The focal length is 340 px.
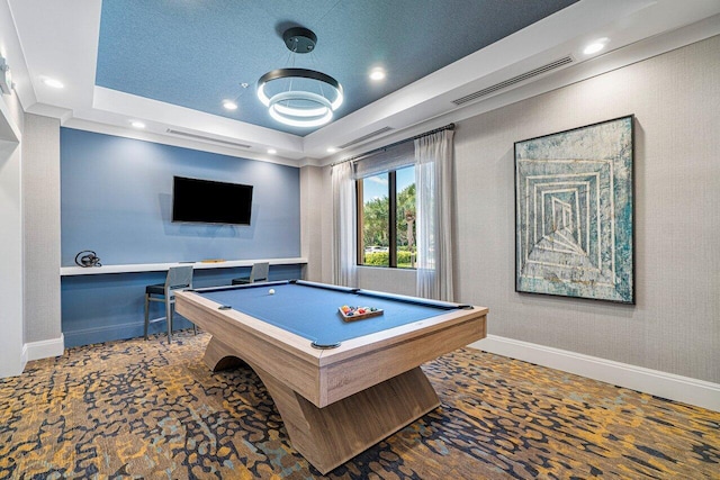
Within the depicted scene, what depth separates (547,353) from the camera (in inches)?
132

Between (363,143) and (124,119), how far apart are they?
10.5 feet

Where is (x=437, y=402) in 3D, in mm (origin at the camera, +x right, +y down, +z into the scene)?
(580, 1227, 2521)

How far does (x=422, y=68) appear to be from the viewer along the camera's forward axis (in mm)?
3605

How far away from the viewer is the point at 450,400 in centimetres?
265

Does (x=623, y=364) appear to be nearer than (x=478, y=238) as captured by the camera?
Yes

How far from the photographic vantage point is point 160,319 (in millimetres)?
4477

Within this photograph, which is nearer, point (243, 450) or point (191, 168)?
point (243, 450)

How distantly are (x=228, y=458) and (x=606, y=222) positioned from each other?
342 cm

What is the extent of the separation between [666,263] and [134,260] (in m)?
5.88

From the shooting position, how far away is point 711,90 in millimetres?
2500

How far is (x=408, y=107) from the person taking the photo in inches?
157

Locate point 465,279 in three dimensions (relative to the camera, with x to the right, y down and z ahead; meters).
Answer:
(1.27, 0.48, 4.05)

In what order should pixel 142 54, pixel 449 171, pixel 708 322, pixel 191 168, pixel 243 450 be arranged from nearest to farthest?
pixel 243 450
pixel 708 322
pixel 142 54
pixel 449 171
pixel 191 168

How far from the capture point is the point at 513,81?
131 inches

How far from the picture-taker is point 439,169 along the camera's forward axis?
13.9ft

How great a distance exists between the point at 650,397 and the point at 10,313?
582cm

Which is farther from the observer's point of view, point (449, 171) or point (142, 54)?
point (449, 171)

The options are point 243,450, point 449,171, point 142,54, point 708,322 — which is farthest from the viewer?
point 449,171

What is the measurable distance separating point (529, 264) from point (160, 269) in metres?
4.60

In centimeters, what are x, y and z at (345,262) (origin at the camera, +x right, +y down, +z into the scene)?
(-24, 38, 566)

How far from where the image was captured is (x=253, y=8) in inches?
105

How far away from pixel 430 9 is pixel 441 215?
2204 mm
